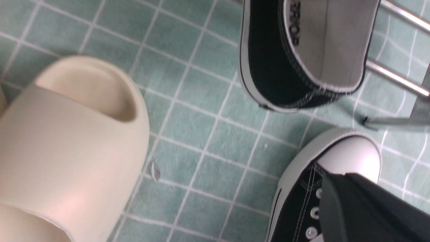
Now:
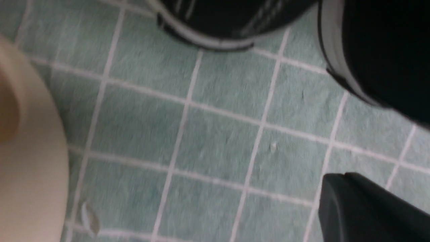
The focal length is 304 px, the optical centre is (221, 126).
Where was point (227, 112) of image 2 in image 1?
[240, 124]
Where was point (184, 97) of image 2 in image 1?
[217, 114]
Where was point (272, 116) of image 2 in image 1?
[266, 129]
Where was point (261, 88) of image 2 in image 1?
[261, 112]
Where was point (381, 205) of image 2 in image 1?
on the gripper
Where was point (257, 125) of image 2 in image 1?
[257, 134]
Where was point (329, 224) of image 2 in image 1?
on the gripper
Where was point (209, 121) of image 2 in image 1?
[229, 128]
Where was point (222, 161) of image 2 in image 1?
[235, 153]
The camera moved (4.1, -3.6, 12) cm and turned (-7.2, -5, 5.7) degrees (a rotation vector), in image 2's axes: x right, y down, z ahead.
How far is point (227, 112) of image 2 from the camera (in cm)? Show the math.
In image 1: (240, 124)
Lens distortion: small
With the camera's turn undone = (240, 124) rotated by (7.2, 5, -5.7) degrees = (265, 82)
Disparity in x = 265 − 227 = 38 px
Pixels from centre = 265 − 221 = 44 px
Depth = (focal length × move right − pixels from centre × move ahead) / disparity = (304 × 4.1 − 44 × 12) / 38 = (1246.4 − 528) / 38 = 718.4 / 38 = 18.9 cm
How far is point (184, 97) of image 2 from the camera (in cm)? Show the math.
In image 1: (217, 114)
Lens distortion: small
With the camera's turn undone = (217, 114) rotated by (7.2, 5, -5.7) degrees = (241, 74)
Disparity in x = 241 − 184 = 57 px
Pixels from centre = 241 − 221 = 20 px
Depth = (focal length × move right − pixels from centre × move ahead) / disparity = (304 × 4.1 − 20 × 12) / 57 = (1246.4 − 240) / 57 = 1006.4 / 57 = 17.7 cm
